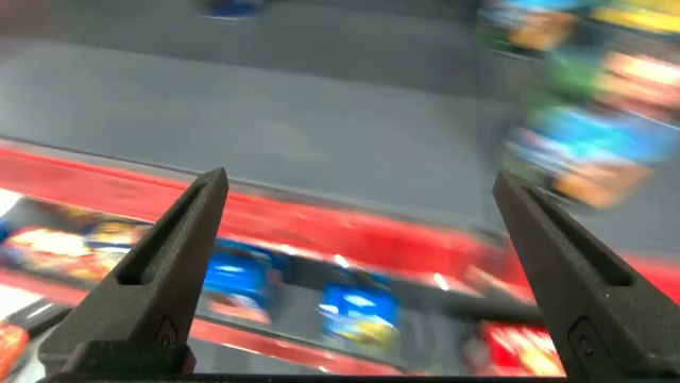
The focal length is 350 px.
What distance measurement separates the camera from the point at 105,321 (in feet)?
0.22

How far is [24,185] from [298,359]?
44.4 cm

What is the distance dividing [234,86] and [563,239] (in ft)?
1.03

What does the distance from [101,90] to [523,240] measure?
1.211ft

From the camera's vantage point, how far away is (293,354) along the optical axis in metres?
0.57

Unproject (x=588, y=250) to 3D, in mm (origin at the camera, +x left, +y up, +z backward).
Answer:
(-63, -15, -87)

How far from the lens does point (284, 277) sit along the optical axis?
613mm

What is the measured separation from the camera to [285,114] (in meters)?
0.32

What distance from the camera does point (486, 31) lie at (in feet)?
1.23

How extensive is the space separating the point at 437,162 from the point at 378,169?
0.163 feet

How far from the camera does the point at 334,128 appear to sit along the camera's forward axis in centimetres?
30.7

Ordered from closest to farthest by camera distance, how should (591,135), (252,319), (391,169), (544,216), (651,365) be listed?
(651,365) → (544,216) → (591,135) → (391,169) → (252,319)

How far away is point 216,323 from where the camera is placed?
0.57 m

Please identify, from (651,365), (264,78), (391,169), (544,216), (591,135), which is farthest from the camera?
(264,78)

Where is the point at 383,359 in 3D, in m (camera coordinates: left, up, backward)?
(-0.073, -0.267, -0.554)

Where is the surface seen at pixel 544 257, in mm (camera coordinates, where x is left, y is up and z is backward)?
(-56, -18, -94)

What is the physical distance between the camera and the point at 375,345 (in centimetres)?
54.4

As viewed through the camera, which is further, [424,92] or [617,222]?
[424,92]

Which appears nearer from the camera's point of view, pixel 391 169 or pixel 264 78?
pixel 391 169

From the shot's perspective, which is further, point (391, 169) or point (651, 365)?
point (391, 169)

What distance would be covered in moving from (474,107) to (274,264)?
0.37m

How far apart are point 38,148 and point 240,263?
283 millimetres

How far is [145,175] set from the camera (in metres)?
0.27
